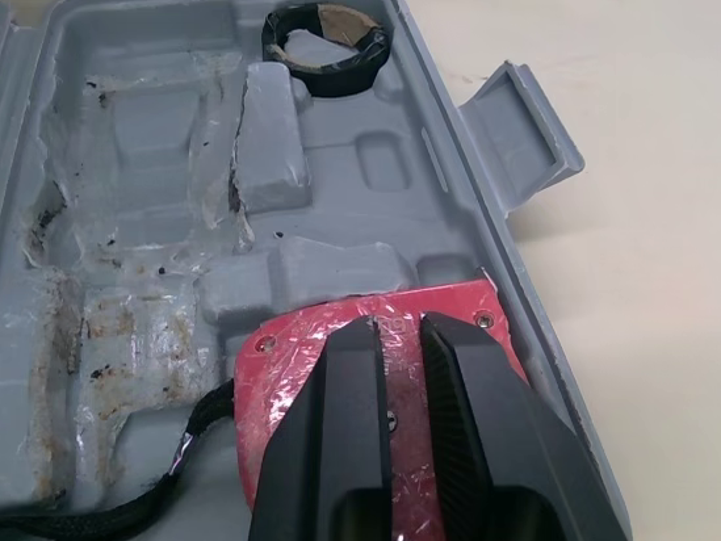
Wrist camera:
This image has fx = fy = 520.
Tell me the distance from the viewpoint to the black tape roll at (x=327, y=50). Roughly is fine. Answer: 184 millimetres.
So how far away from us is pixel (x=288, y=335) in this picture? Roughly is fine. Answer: 104 millimetres.
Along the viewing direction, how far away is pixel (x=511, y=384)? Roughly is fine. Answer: 72 millimetres.
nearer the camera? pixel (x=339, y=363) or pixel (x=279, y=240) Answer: Pixel (x=339, y=363).
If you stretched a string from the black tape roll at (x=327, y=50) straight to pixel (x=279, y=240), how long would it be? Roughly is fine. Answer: 83 millimetres.
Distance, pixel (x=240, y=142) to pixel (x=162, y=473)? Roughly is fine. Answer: 91 millimetres.
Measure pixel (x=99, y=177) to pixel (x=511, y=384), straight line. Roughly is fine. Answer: 138 millimetres.
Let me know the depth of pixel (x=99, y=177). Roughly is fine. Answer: 155 millimetres.
